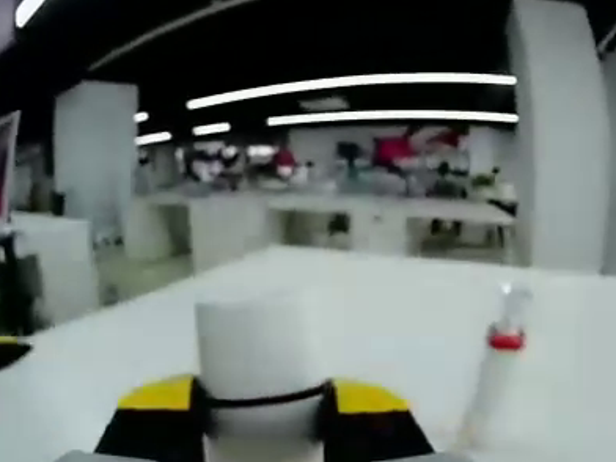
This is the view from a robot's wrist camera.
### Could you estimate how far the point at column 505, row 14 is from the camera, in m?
2.29

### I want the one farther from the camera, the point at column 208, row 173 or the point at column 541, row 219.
point at column 208, row 173

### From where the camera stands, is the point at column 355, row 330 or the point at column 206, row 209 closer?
point at column 355, row 330

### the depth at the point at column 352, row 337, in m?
0.52

